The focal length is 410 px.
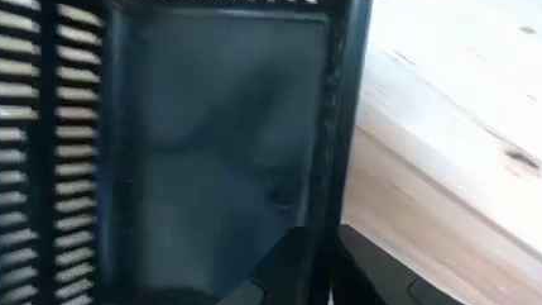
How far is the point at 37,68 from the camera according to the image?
13.6 cm

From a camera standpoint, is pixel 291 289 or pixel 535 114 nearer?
pixel 291 289

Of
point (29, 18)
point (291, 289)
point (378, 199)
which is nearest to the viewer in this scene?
point (291, 289)

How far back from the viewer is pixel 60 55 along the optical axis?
0.142 m

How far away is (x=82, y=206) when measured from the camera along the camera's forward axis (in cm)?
15.7

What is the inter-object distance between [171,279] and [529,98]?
0.495ft

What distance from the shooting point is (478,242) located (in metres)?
0.147

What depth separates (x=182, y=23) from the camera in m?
0.154

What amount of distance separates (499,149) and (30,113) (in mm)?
160

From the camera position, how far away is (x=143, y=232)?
0.542 feet

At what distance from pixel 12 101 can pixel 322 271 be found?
107mm

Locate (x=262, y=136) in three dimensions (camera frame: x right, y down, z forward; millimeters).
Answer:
(-3, -6, 153)

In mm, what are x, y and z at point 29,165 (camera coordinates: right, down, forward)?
(-79, 4, 135)

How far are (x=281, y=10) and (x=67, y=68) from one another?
0.079 metres

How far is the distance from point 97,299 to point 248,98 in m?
0.102

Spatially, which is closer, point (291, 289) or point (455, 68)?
point (291, 289)

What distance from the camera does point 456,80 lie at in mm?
143

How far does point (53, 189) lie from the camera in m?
0.145

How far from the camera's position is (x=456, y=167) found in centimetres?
14.6

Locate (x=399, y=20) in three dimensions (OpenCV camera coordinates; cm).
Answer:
(4.6, -4.6, 14.5)

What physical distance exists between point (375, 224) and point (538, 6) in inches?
3.66

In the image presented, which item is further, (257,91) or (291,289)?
(257,91)

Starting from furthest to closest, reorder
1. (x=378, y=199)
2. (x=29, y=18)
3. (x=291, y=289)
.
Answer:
(x=378, y=199), (x=29, y=18), (x=291, y=289)
